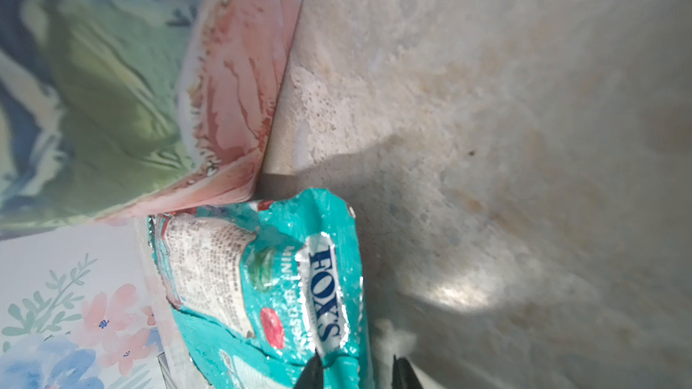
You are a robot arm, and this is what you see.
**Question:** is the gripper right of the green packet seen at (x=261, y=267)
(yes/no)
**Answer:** Yes.

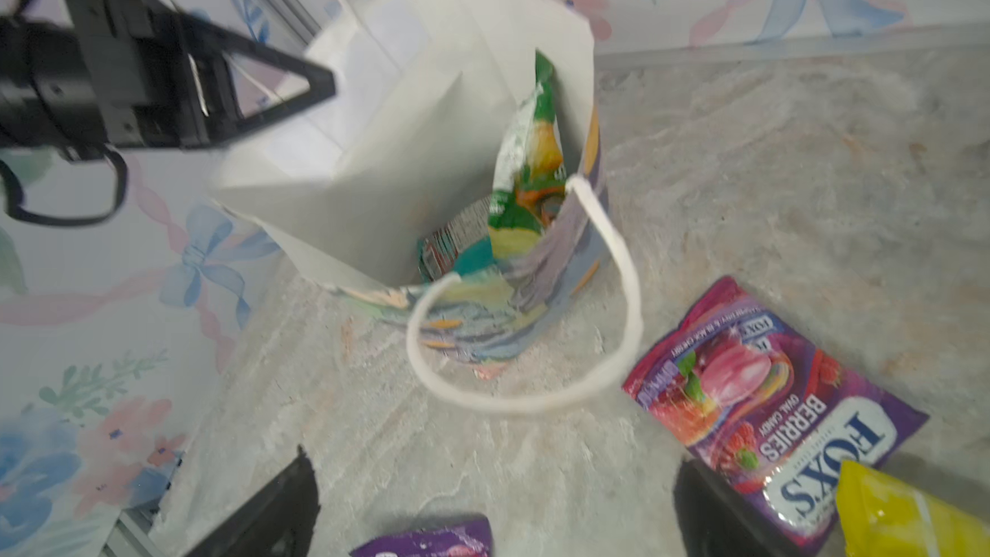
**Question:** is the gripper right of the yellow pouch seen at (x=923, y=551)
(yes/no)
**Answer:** No.

